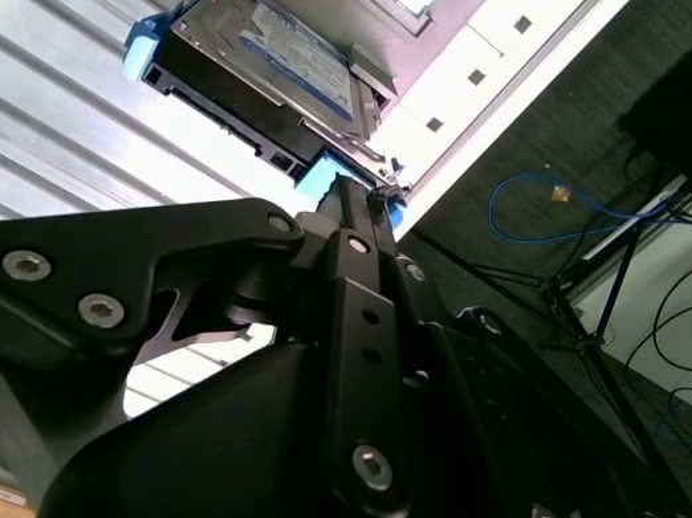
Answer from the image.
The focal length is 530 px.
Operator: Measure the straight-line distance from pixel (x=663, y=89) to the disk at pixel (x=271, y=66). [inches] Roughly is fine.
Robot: My estimate is 47 in.
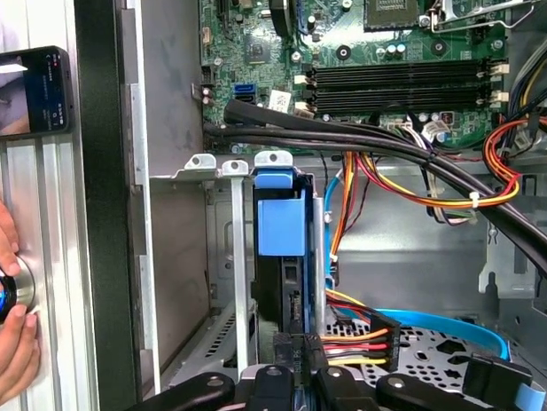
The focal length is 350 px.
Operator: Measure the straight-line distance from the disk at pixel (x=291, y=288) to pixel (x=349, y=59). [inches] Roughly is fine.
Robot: My estimate is 8 in.
